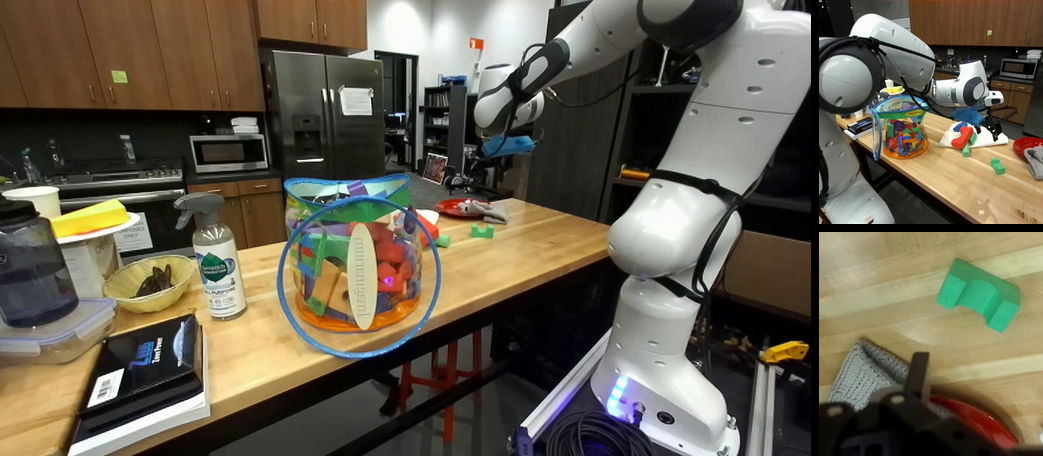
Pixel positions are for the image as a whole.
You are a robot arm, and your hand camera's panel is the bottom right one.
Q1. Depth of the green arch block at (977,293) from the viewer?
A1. about 33.6 cm

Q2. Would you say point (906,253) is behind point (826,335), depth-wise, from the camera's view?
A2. no

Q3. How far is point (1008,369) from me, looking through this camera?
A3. about 41.3 cm

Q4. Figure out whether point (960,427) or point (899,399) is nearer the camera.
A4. point (960,427)

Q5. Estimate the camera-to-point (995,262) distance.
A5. about 33.6 cm

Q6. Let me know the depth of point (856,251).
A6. about 36.2 cm

